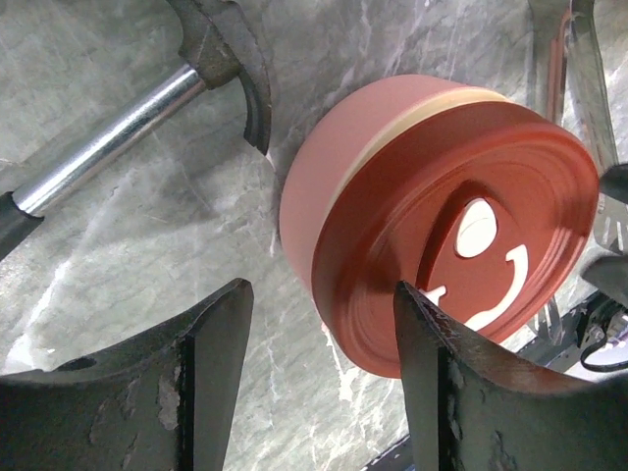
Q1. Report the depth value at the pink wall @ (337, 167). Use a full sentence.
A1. Judging by eye, the pink wall @ (337, 167) is 14.2 cm from the camera.

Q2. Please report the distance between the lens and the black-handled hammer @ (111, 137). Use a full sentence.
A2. Seen from the camera, the black-handled hammer @ (111, 137) lies at a depth of 13.0 cm.

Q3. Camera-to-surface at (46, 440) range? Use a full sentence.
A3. The z-distance from the camera to the surface at (46, 440) is 5.1 cm.

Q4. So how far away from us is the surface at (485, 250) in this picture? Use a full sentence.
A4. The distance from the camera to the surface at (485, 250) is 14.8 cm.

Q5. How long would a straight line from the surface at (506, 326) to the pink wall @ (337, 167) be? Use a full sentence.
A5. The distance separating the surface at (506, 326) and the pink wall @ (337, 167) is roughly 10.6 cm.

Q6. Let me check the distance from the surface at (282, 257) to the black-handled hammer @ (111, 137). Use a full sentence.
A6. The segment joining the surface at (282, 257) and the black-handled hammer @ (111, 137) has a length of 9.1 cm.

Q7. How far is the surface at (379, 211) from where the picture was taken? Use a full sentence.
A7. The surface at (379, 211) sits 12.2 cm from the camera.

